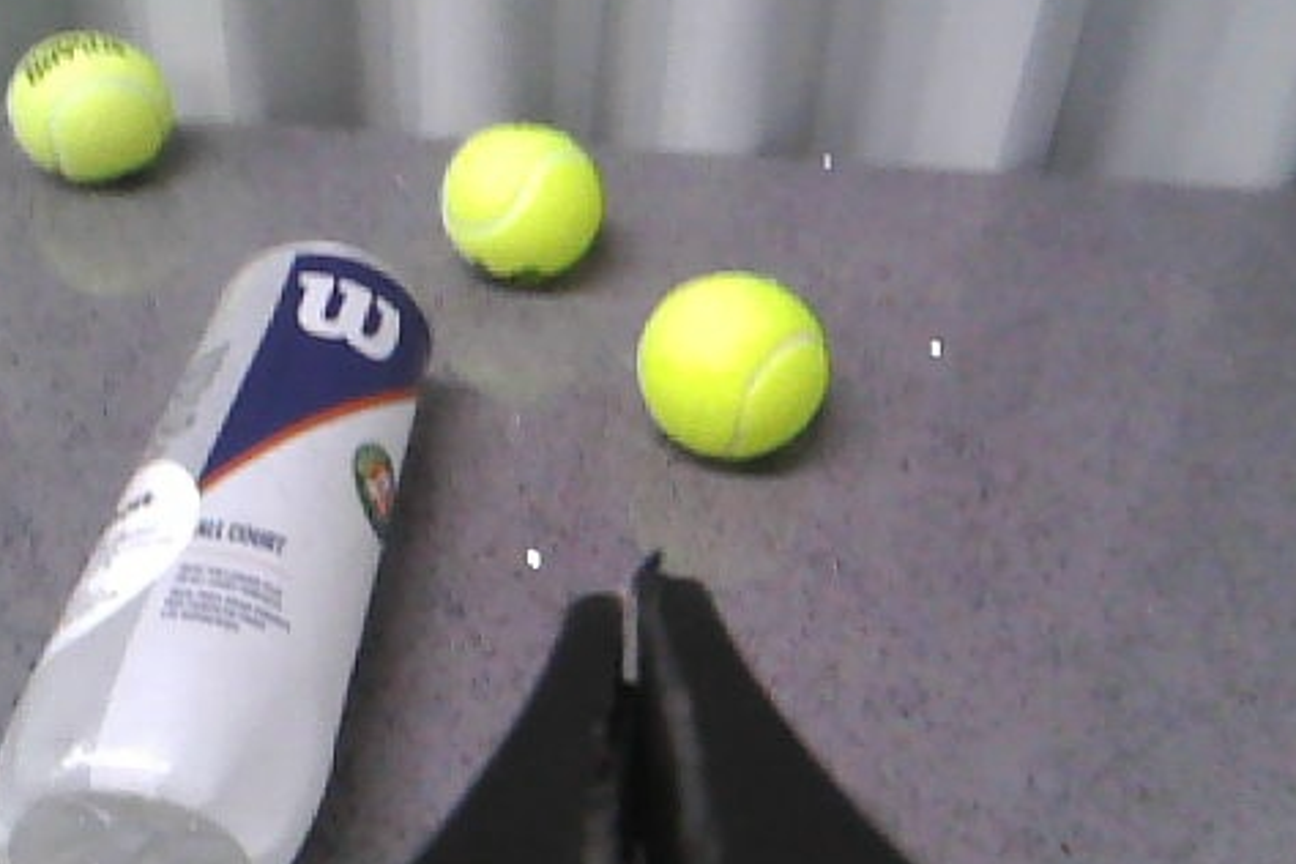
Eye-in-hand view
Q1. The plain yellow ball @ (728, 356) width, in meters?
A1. 0.066 m

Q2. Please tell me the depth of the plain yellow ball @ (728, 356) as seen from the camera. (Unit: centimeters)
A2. 45.3 cm

